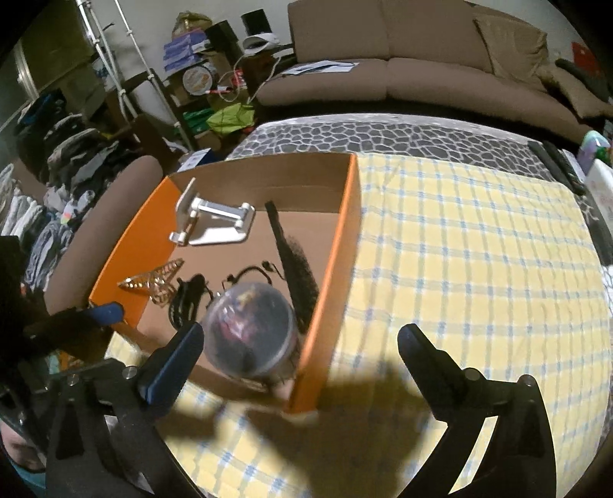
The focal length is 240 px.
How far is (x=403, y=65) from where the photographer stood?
787 millimetres

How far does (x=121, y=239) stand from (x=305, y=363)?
307 millimetres

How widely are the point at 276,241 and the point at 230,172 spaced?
0.118m

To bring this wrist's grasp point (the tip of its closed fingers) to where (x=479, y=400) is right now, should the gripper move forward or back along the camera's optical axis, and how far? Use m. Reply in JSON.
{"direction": "back", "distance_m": 0.082}

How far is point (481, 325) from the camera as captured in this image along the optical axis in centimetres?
18.2

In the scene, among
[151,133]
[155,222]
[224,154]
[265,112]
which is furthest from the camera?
[224,154]

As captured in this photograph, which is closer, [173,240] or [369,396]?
[369,396]

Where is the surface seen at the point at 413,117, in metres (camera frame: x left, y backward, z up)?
(-0.263, -0.437, 0.319)

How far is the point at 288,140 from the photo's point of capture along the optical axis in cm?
48.0

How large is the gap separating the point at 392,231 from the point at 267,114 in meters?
1.061

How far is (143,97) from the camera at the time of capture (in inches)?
40.52

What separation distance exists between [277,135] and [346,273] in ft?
1.410

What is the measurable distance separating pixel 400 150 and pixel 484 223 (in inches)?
8.07

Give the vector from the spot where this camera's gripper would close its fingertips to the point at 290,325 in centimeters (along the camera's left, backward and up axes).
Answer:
(0.9, -4.3, -1.7)

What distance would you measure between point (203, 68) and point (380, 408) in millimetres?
1793

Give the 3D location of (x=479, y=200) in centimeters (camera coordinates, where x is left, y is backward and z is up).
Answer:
(-26.1, -26.6, 7.9)

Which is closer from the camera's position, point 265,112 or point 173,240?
point 173,240

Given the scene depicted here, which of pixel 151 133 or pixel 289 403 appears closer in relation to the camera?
pixel 289 403

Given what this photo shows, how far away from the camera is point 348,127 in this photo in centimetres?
45.7

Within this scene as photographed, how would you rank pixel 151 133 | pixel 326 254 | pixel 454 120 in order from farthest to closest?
pixel 151 133, pixel 454 120, pixel 326 254

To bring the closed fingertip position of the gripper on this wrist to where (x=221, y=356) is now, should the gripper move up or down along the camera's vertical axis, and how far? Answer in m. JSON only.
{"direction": "down", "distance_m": 0.046}

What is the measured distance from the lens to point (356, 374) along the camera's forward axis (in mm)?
191

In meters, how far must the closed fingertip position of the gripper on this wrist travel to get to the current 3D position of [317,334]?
0.014

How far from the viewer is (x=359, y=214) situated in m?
0.271

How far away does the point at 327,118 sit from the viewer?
506 millimetres

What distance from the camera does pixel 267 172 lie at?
29.1 cm

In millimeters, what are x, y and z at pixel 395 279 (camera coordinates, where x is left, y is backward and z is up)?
(-101, -238, -26)
